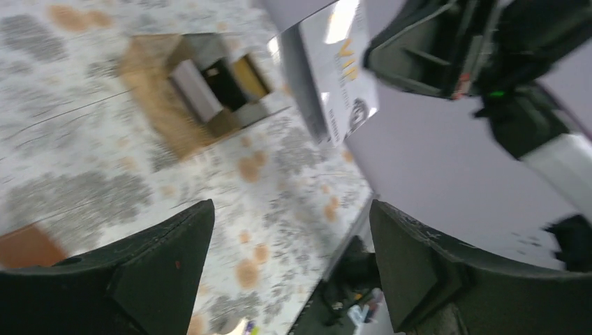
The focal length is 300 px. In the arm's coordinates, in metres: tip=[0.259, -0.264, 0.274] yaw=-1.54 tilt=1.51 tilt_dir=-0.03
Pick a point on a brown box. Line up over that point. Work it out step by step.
Brown box: pixel (157, 51)
Going straight down, the gripper lands at: (108, 293)
Error right in the image ~ -0.054 m (measured in the arm's xy plane; from this camera angle, the point appears right of the landing spot)
Error up in the image ~ 0.316 m
Image right, in the arm's axes = (cos(yaw), sin(yaw)) = (cos(-1.54), sin(-1.54)) = (0.031, -1.000)
Image up, in the arm's axes = (-sin(yaw), cos(yaw)) = (1.000, 0.031)
Move = error right * image right + error up * image up = -0.054 * (0.031, -1.000) + 0.316 * (1.000, 0.031) = (0.314, 0.064) m
Target = tip + move = (0.259, -0.264) + (0.314, 0.064) = (0.573, -0.200) m
Length of the move = sqrt(0.314**2 + 0.064**2) = 0.320 m
Lined up already (within 0.02 m)? 0.320 >= 0.02, so no
